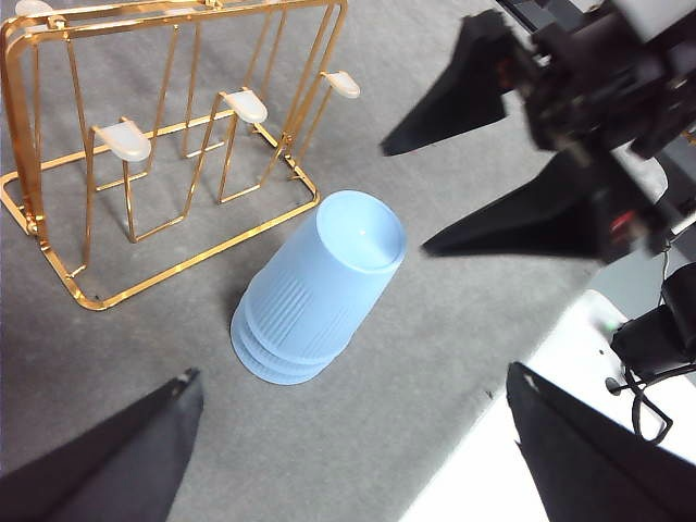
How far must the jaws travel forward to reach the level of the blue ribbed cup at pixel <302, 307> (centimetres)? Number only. 16.3
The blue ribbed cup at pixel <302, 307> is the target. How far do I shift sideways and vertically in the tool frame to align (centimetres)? left by 3.3 and down by 5.8
